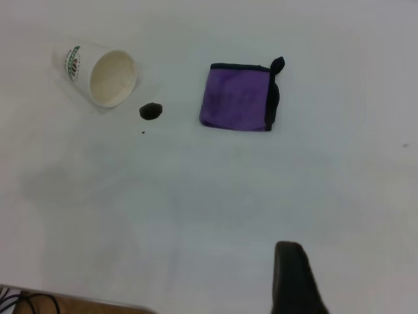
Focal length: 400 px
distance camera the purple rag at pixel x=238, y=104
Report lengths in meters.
I'd say 0.593 meters.
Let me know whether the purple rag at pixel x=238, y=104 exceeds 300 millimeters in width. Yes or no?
No.
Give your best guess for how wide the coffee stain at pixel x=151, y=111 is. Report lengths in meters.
Roughly 0.035 meters.
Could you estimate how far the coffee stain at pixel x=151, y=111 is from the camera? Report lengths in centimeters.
Around 61.0 centimeters.
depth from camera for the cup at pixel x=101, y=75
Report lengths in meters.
The cup at pixel x=101, y=75 sits about 0.601 meters away.
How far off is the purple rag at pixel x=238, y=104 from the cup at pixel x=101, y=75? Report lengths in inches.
roughly 8.3 inches
